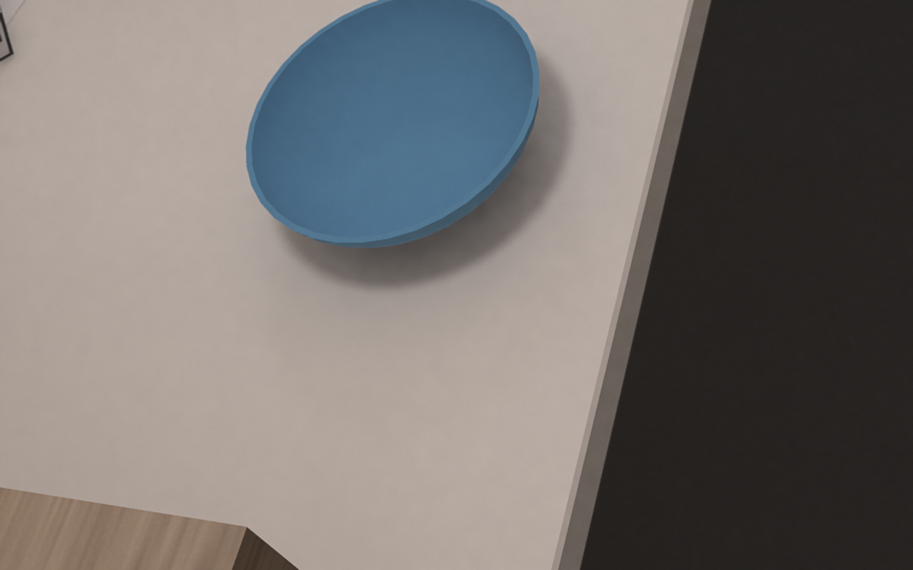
Q: Now find how far the bowl near [394, 121] is from the surface at [395, 128]. Reply in plain English.
A: It comes to 0.005 m.
Q: How far is the bowl near [394, 121] from where the picture was taken? Reply in plain English.
A: It's about 0.659 m away.
Q: does the surface at [755, 139] sit further than 0.86 m away from the lens
A: Yes.
Q: Measure how far the surface at [446, 77] and the surface at [384, 82] are from each other. Reply in plain English.
A: About 0.032 m.
Q: From the camera, how far is the surface at [488, 146]? Reply in plain English.
A: Around 0.630 m.
